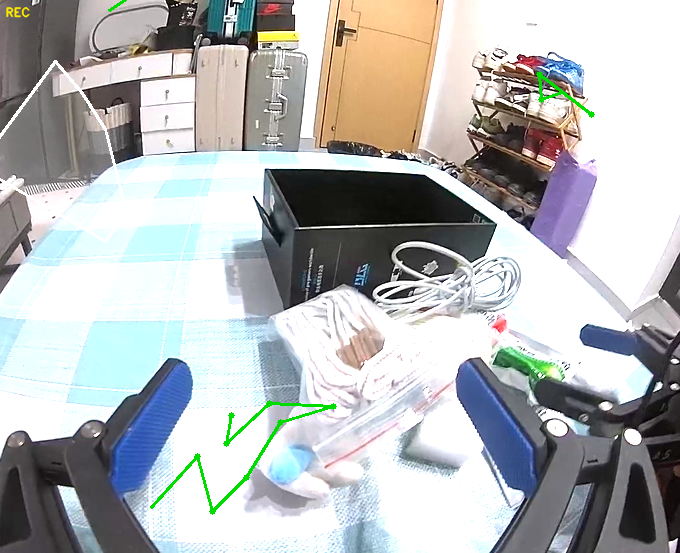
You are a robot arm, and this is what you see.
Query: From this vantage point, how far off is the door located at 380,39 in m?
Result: 1.924
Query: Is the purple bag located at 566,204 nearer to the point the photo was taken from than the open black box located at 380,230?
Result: no
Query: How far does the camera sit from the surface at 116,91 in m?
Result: 1.500
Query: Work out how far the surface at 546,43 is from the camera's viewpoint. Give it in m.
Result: 1.150
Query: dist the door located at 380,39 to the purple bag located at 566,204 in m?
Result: 1.834
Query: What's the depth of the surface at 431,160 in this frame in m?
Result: 2.037
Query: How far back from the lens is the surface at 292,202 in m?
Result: 0.293
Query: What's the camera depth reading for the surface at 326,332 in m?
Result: 0.162
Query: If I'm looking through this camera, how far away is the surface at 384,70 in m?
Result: 2.102
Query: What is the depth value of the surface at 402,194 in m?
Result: 0.333
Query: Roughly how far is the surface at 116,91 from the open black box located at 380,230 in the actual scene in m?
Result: 2.374
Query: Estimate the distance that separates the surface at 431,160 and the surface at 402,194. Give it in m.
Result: 1.933
